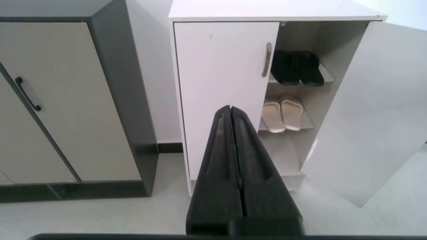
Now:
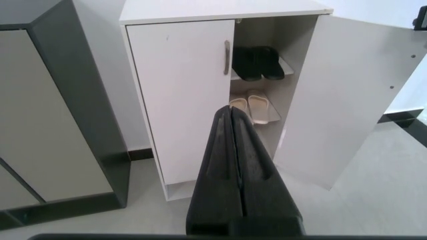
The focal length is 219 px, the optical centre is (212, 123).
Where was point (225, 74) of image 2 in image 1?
[263, 76]
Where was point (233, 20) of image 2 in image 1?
[278, 22]
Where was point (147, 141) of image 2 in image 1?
[179, 135]
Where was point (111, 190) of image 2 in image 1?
[140, 178]
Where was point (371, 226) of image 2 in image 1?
out of view
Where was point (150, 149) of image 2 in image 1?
[180, 144]
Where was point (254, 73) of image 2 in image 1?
[291, 78]
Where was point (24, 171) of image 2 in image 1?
[67, 150]
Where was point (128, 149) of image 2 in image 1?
[157, 141]
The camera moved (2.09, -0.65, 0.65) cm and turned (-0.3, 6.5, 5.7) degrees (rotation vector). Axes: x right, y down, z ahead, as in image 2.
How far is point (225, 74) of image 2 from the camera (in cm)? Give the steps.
Match in image 1: (263, 76)
Lens distortion: small
With the camera's turn undone = (263, 76) rotated by (0.3, -6.5, -5.7) degrees = (233, 72)
Parallax in x = 233 - 225 = 8 px, too small to triangulate
Depth by eye ~ 56.6 cm
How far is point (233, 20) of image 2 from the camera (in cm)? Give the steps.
Match in image 1: (278, 22)
Lens distortion: small
With the camera's turn undone = (278, 22) rotated by (0.3, -6.5, -5.7) degrees = (242, 18)
Parallax in x = 242 - 233 = 9 px, too small to triangulate
Depth by eye ~ 48.0 cm
